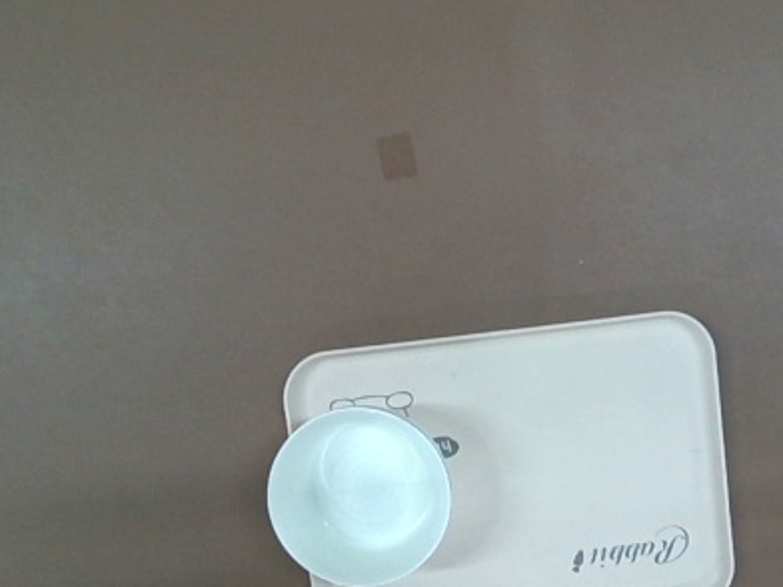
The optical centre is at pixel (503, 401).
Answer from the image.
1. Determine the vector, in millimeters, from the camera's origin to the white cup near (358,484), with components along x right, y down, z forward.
(-101, 57, 540)
